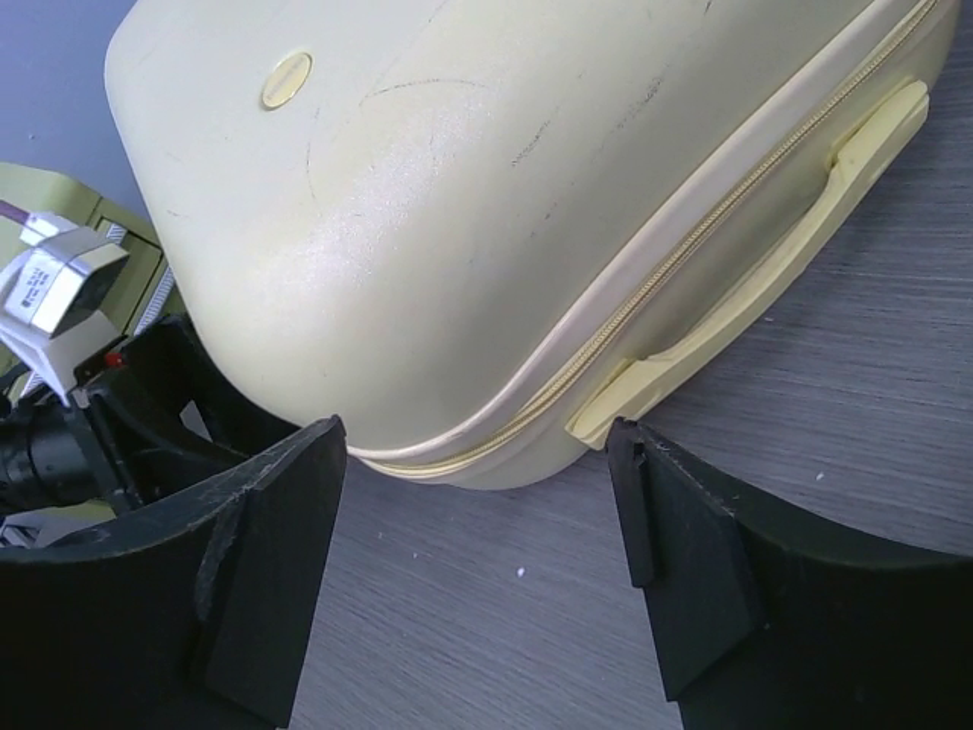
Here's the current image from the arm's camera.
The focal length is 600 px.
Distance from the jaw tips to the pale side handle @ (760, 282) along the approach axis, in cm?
Around 11.7 cm to go.

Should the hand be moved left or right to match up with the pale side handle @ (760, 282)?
Confirmed: right.

